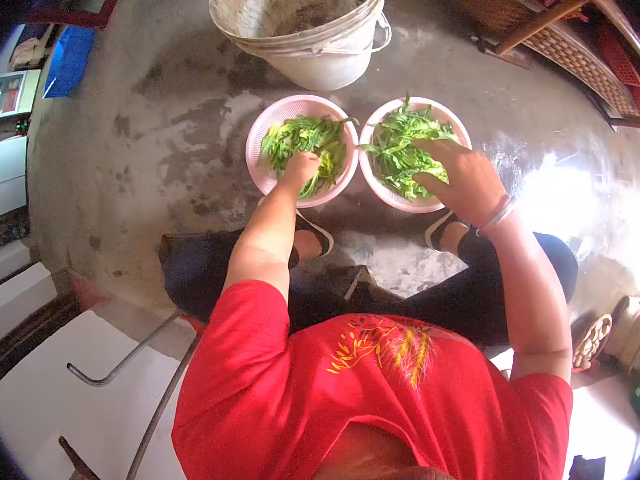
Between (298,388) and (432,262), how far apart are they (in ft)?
2.016

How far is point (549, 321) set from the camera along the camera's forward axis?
178 mm

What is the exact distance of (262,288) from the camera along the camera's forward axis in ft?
0.894

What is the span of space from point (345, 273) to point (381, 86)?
0.556 m

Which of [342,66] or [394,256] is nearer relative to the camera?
[342,66]

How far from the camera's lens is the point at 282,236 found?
0.371m

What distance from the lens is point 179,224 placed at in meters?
0.818

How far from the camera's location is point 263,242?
13.11 inches

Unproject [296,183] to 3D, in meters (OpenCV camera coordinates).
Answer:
(-0.045, -0.108, 0.461)

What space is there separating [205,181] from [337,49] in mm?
615

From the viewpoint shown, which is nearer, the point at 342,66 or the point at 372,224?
the point at 342,66

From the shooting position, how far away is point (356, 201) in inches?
27.15

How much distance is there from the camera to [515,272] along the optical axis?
0.690ft

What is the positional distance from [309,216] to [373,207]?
0.190 meters

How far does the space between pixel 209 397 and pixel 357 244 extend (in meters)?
0.619

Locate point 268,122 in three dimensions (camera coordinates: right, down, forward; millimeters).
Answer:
(-138, -316, 601)

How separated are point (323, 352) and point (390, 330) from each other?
81 mm

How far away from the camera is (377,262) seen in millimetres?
732

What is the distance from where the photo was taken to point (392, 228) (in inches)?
27.22

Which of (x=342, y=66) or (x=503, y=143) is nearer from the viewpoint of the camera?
(x=342, y=66)

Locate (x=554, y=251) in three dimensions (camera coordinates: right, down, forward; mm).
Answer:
(337, 13, 233)
